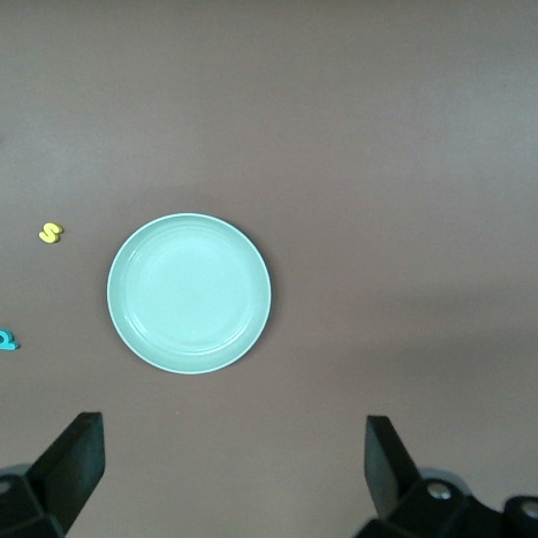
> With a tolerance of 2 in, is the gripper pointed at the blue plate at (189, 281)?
Nope.
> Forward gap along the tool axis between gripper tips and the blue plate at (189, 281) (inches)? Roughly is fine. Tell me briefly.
16 in forward.
